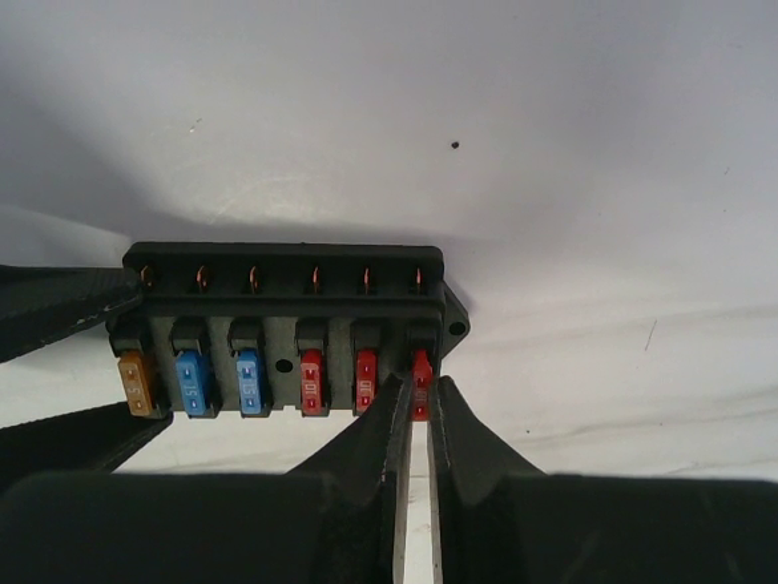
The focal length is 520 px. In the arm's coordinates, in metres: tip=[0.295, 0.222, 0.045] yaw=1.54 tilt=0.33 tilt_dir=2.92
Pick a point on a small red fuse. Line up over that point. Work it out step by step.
Small red fuse: pixel (311, 359)
Where the gripper would land: (408, 370)
Offset right in the image ≈ -0.026 m
Offset up in the image ≈ 0.010 m
Image right, in the arm's axes = (cos(yaw), sin(yaw)) = (cos(1.54), sin(1.54)) = (0.031, 1.000)
Image up, in the arm's axes = (-sin(yaw), cos(yaw)) = (-1.000, 0.031)
Move = offset right * image right + offset up * image up = -0.026 * (0.031, 1.000) + 0.010 * (-1.000, 0.031) = (-0.011, -0.026) m
Target = tip + move = (0.295, 0.222) + (-0.011, -0.026) = (0.284, 0.196) m
Distance to move = sqrt((-0.011)^2 + (-0.026)^2) = 0.028 m
Lined up before the move (within 0.02 m)? 0.028 >= 0.02, so no
